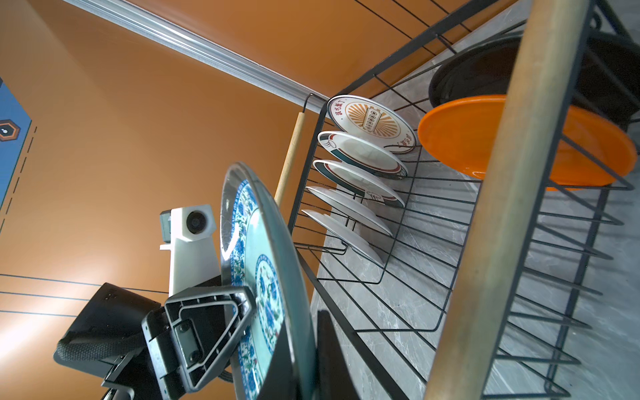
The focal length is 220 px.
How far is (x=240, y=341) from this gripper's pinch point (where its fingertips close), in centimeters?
10.1

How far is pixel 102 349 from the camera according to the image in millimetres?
199

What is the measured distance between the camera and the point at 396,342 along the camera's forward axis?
36.1 centimetres

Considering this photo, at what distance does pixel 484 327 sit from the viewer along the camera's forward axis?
0.291 ft

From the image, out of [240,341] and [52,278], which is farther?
[52,278]

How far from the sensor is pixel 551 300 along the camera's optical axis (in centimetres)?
21.3

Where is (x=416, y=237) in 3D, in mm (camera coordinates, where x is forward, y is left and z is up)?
(374, -174, -68)

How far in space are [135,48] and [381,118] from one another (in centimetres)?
65.1

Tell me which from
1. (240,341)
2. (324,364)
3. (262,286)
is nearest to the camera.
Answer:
(324,364)

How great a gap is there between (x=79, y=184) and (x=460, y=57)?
783 mm

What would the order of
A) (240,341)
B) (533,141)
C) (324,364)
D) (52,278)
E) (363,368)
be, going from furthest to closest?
1. (52,278)
2. (363,368)
3. (240,341)
4. (533,141)
5. (324,364)

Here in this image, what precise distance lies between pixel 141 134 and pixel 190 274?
0.549 metres

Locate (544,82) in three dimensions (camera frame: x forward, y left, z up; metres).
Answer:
(0.091, -0.094, 0.042)

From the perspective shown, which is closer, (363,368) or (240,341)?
(240,341)

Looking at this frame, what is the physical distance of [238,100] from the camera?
2.215ft

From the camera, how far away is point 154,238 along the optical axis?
1.971 ft

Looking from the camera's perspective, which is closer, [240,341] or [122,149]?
[240,341]

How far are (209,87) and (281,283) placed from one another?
28.20 inches

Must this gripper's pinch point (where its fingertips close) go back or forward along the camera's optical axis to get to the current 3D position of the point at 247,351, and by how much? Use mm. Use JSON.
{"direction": "forward", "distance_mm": 62}

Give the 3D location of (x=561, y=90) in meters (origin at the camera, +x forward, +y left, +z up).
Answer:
(0.090, -0.100, 0.039)

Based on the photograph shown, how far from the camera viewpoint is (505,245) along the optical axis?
0.089 metres

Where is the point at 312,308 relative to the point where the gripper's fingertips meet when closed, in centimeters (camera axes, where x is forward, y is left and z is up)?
(56.4, -0.1, -26.5)

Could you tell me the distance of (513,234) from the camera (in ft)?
0.291

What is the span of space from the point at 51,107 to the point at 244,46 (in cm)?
47.1

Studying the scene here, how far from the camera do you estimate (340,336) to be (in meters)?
0.499

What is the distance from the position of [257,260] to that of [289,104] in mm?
667

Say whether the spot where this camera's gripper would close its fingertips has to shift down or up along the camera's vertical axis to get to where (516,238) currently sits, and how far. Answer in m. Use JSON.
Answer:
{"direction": "up", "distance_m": 0.034}
